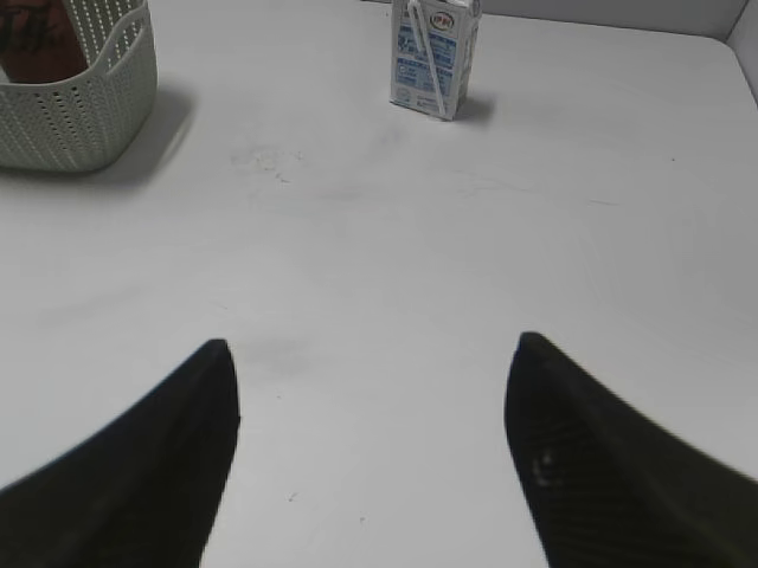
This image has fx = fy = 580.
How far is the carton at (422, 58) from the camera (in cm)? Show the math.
Real size ≈ 7.1 cm
Edges: (392, 58), (472, 59)
Size in pixels = √((472 − 392)² + (59 − 58)²) = 80 px
Distance from the camera = focal length × real size ÷ size in pixels = 580 × 7.1 ÷ 80 = 51.5 cm
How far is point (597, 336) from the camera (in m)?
0.39
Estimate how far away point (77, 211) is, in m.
0.47
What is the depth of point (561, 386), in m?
0.10
